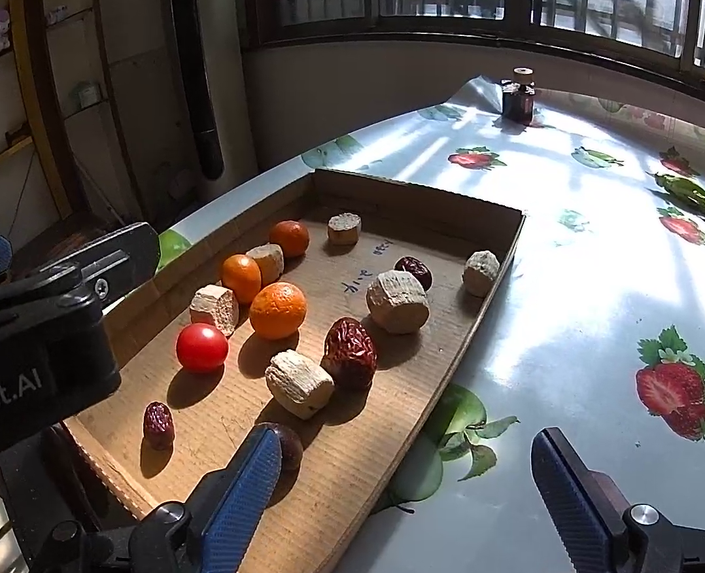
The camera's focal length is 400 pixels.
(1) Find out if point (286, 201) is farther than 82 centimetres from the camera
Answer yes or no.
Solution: no
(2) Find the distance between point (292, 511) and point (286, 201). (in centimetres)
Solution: 26.6 centimetres
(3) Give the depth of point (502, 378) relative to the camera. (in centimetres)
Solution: 20.9 centimetres
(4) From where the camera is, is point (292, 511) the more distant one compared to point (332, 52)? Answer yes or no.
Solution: no
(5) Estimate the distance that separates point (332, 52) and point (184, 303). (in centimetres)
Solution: 161.3 centimetres
